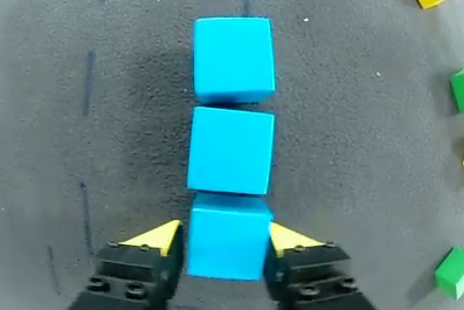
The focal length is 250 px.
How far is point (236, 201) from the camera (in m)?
0.094
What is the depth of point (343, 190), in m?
0.117
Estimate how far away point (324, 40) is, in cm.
11.9
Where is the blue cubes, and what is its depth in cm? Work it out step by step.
Pixel: (234, 59)
Edge pixels: (193, 60), (274, 60)
Size in pixels = 274 − 193 = 81 px
Actual size ≈ 3.0 cm
Depth = focal length × actual size ÷ size in pixels = 250 × 3.0 ÷ 81 = 9.3 cm
